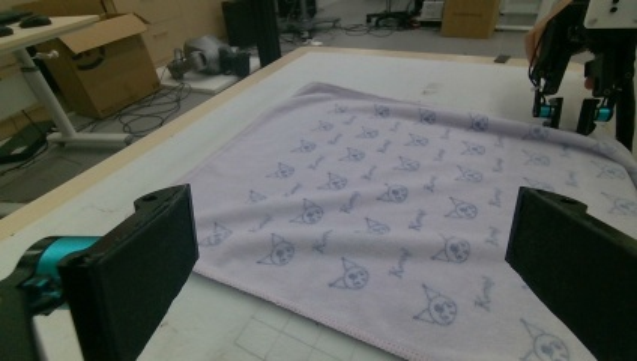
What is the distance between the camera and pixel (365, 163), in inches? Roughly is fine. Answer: 14
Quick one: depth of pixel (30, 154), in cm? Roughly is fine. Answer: 173
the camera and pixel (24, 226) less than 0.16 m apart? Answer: No
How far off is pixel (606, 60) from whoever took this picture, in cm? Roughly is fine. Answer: 32
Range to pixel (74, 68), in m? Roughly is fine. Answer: 1.86
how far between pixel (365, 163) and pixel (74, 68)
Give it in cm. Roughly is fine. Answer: 219
